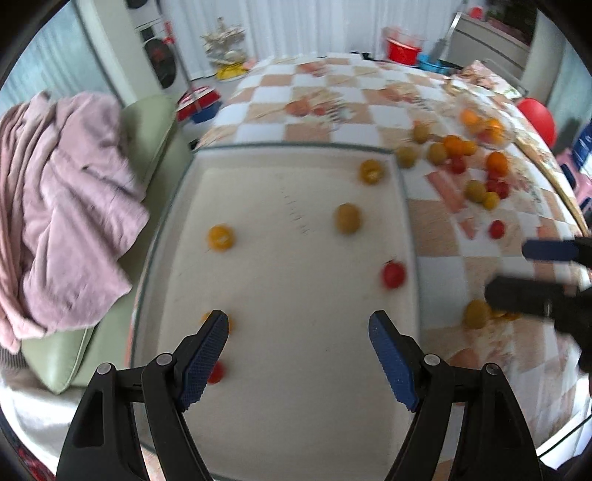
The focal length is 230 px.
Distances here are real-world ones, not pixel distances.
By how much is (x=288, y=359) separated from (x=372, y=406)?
7.7 centimetres

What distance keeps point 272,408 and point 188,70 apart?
2.768m

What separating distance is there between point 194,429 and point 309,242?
193 millimetres

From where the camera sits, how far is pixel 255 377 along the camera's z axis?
0.152 m

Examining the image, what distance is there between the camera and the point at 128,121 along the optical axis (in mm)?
490

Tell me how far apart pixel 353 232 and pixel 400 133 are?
0.612ft

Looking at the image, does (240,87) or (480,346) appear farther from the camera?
(240,87)

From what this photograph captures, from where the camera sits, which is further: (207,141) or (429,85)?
(429,85)

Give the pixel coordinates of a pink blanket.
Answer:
(59, 207)

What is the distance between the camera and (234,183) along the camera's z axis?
8.99 inches

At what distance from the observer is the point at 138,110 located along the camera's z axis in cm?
50.7

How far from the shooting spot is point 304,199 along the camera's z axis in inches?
8.40

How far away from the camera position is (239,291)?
180mm

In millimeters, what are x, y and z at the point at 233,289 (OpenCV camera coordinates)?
(-53, 30, 181)

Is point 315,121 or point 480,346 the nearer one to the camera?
point 480,346

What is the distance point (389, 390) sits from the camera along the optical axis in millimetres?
143

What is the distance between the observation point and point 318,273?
183mm

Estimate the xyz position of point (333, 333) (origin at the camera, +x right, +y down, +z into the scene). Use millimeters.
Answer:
(27, 61, 163)

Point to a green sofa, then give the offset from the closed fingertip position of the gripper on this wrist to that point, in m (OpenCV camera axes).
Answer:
[148,140], offset (-0.448, -0.369, 0.383)

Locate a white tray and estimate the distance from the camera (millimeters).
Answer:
[281, 148], 210 millimeters
